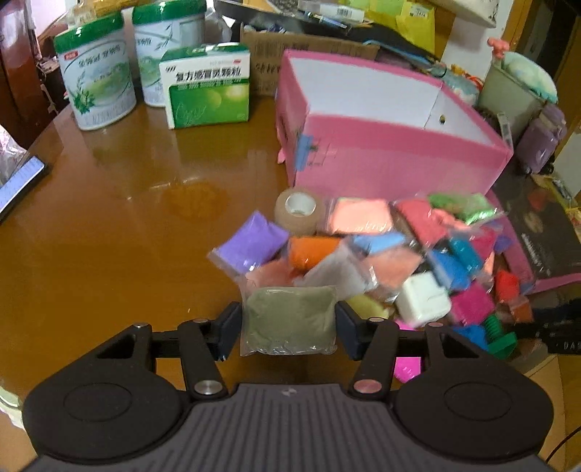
What's the range from the camera to point (396, 273)?
~21.7 cm
Give the depth of point (87, 345) relative to the camera.
~18.0 cm
Is point (298, 161) more than 10 cm from where the picture was taken? Reply YES or NO.
YES
the camera and point (138, 90) more than 30 cm apart? Reply YES or NO.
YES
For point (145, 72) and point (125, 337), whose distance to the camera is larger?
Point (145, 72)
What depth would a depth sensor at the camera report for point (200, 124)?
~36.1 cm
